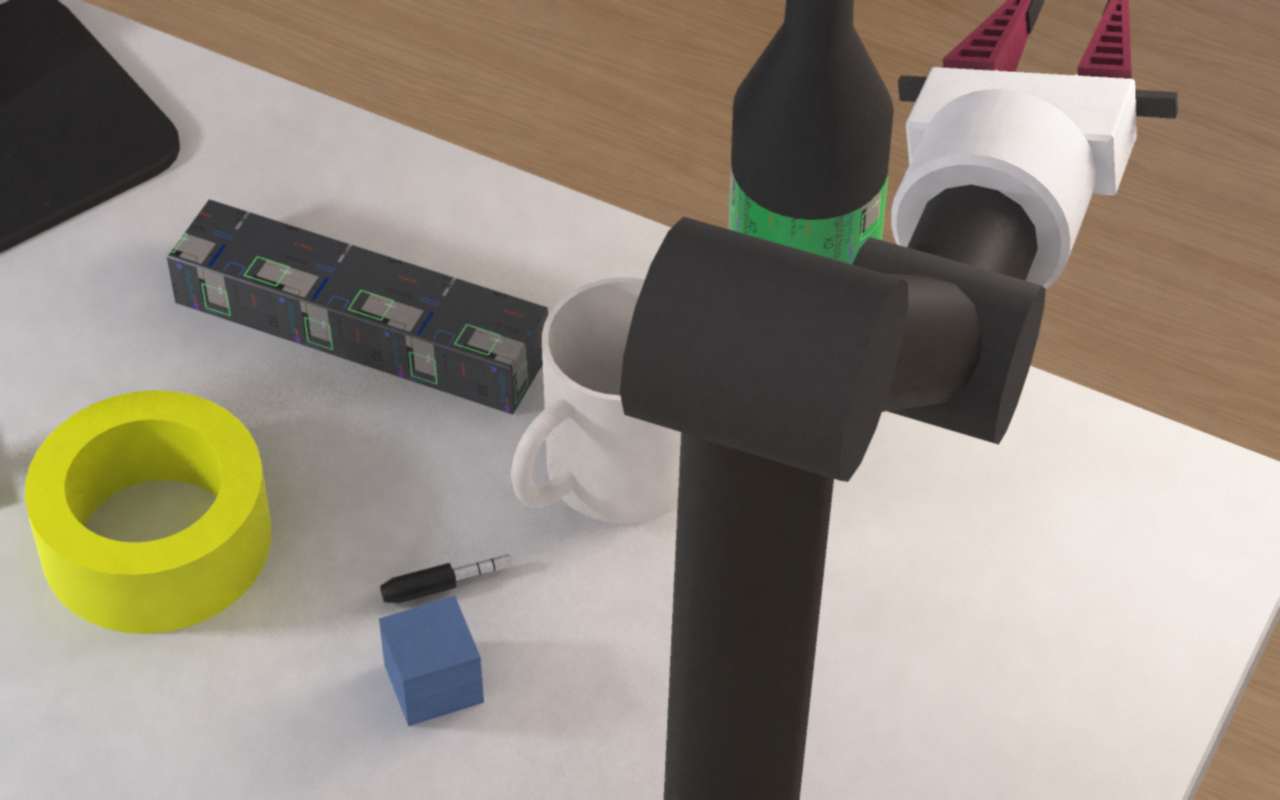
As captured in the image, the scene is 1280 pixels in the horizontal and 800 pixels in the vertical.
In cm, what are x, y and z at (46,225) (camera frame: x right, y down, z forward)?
(-32.2, -9.5, 154.0)

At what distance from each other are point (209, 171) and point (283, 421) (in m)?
0.188

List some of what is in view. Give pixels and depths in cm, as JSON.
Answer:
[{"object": "box", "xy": [359, 305], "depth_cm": 146.0}]

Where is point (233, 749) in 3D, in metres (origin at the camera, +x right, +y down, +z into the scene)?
(-0.190, 0.164, 1.330)

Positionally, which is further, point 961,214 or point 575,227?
point 575,227

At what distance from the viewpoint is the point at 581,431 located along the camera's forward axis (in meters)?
1.369

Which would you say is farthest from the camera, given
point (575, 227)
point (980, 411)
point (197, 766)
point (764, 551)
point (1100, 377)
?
point (1100, 377)

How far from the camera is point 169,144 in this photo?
157.4cm

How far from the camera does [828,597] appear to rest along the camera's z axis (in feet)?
4.548

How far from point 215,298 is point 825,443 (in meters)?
0.734

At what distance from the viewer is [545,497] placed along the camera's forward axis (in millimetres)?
1388

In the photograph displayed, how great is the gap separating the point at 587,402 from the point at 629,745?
16.3cm

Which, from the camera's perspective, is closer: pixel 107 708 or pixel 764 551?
pixel 764 551

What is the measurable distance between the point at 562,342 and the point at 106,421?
0.746 feet

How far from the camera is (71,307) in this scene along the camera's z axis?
1.509 metres

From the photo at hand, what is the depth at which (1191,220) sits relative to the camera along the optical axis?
8.985 feet

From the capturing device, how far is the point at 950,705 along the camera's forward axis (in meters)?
1.346

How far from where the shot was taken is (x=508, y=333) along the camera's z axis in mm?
1447
